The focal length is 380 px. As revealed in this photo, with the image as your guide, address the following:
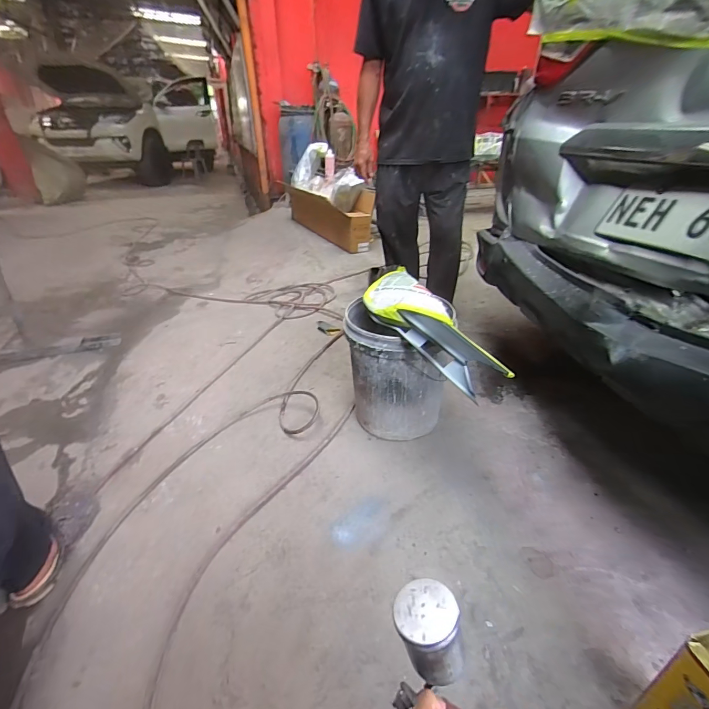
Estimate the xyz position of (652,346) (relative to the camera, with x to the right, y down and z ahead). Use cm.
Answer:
(62.4, -1.7, 79.5)

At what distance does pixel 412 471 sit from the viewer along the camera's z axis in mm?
1040

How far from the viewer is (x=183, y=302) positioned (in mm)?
2358

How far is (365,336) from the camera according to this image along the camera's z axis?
0.96 meters

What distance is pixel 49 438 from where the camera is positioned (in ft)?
4.30

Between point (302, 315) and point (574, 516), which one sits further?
point (302, 315)

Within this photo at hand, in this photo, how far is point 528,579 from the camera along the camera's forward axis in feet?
2.70

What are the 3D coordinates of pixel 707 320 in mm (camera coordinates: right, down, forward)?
(685, -67, 734)

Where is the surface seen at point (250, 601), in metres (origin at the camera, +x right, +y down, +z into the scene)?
(-0.221, 0.524, 0.805)

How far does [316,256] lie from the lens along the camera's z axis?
260.3 cm

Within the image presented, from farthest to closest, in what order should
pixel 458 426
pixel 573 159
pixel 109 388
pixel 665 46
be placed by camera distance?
pixel 109 388 → pixel 458 426 → pixel 573 159 → pixel 665 46

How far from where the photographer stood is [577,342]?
0.87 metres

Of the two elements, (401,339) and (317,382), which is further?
(317,382)

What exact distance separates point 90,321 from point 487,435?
2233 millimetres

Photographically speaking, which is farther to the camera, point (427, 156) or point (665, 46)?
point (427, 156)

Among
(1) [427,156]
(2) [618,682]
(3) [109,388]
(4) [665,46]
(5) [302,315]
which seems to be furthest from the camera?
(5) [302,315]

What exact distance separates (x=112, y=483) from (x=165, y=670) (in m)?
0.57

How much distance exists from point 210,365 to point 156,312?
89.5cm

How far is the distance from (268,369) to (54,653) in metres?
0.97

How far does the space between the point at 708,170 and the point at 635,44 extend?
36.8 centimetres

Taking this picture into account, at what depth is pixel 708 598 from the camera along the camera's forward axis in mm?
827

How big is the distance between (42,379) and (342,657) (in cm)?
170.8

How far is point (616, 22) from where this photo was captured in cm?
83.4
